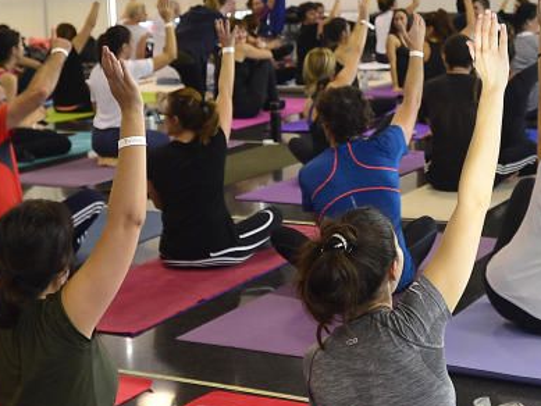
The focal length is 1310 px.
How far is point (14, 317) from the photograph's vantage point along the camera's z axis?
10.3 ft

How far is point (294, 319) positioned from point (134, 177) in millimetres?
2553

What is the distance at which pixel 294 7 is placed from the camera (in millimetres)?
18111

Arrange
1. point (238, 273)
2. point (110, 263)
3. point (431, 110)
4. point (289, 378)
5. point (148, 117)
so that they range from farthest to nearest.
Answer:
point (148, 117) → point (431, 110) → point (238, 273) → point (289, 378) → point (110, 263)

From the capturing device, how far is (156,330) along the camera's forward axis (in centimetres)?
558

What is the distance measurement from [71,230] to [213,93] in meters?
9.34

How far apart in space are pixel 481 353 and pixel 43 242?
234 cm

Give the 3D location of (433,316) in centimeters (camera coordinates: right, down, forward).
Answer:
(34, 24, 273)

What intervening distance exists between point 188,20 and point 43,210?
371 inches

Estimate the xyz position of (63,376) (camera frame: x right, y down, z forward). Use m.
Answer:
(-0.49, 0.41, 3.09)

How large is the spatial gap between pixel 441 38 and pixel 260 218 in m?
3.85

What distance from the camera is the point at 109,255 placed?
119 inches

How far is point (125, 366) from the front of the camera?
5123 millimetres

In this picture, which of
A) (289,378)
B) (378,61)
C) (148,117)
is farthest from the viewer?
(378,61)

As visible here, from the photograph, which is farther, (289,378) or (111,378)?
(289,378)

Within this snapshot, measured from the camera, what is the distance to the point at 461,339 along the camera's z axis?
5153 millimetres

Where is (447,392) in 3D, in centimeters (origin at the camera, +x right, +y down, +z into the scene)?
(38, 40, 277)

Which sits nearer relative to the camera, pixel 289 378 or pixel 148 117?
pixel 289 378

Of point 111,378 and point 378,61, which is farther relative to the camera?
point 378,61

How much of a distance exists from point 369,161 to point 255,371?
117 centimetres

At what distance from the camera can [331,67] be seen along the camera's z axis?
27.9 ft

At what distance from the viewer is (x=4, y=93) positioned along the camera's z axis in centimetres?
665

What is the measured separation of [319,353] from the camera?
2.79m
